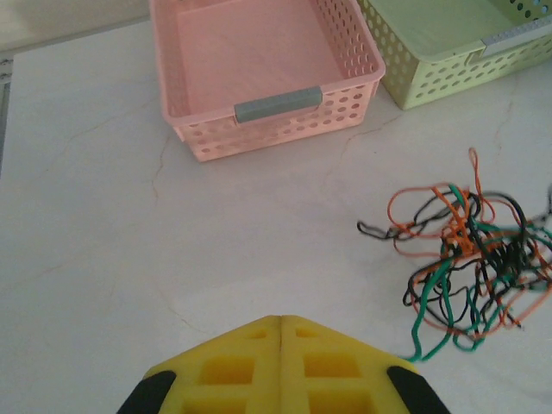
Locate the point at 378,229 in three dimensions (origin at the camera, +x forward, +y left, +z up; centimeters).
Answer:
(33.0, -9.9, -2.3)

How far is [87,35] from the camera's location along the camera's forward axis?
0.509m

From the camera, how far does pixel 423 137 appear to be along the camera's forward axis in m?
0.369

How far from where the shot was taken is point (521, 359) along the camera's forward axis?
0.273 metres

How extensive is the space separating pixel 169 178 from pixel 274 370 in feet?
1.107

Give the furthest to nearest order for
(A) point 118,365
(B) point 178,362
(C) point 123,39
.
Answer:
1. (C) point 123,39
2. (A) point 118,365
3. (B) point 178,362

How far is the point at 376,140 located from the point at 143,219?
0.265m

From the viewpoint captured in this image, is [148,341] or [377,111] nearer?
[148,341]

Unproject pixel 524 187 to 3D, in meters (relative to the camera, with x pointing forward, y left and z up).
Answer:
(0.335, -0.248, 0.019)

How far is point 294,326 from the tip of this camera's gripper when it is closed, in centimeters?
1.2

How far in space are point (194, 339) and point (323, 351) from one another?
259mm

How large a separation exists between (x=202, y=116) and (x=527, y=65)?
376mm

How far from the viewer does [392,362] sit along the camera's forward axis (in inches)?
2.61

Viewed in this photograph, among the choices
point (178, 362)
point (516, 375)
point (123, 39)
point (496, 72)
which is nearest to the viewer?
point (178, 362)

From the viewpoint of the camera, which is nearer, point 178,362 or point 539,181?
point 178,362

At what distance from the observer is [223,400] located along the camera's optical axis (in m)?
0.060

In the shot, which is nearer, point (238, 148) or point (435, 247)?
point (435, 247)

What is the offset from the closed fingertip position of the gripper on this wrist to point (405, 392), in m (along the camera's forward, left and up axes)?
(-0.036, -0.020, 0.003)

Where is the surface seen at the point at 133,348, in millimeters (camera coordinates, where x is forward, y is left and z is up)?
(303, 129, -128)

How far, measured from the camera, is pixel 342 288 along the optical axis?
30.9cm

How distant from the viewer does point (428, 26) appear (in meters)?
0.434

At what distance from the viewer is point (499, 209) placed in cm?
32.8

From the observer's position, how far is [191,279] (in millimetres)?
325

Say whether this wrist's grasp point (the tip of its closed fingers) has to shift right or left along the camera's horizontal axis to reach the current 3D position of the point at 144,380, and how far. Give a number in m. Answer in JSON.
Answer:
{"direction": "left", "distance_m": 0.026}

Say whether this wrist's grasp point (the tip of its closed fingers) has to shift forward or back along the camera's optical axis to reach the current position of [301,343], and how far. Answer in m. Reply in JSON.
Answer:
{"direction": "back", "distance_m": 0.019}

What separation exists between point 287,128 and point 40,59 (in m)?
0.390

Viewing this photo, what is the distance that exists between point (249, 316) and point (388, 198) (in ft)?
0.585
